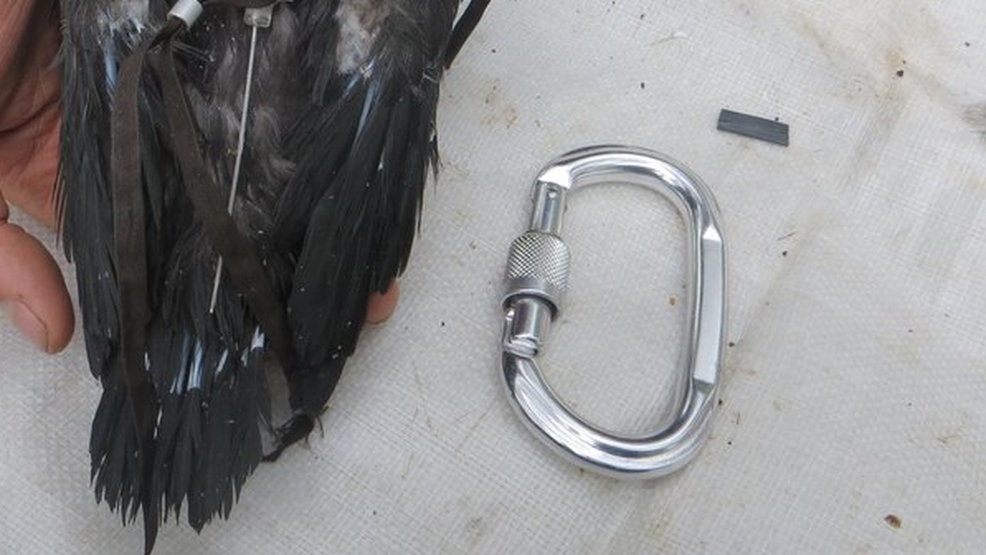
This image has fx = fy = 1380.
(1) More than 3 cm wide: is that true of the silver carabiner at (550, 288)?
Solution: yes
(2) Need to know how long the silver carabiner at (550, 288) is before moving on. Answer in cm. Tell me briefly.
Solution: The estimate for the length of the silver carabiner at (550, 288) is 10 cm.
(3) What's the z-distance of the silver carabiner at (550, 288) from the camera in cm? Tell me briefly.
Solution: In this image, the depth of the silver carabiner at (550, 288) is roughly 43 cm.
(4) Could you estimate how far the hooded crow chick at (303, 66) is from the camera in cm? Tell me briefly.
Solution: The z-distance from the camera to the hooded crow chick at (303, 66) is 39 cm.
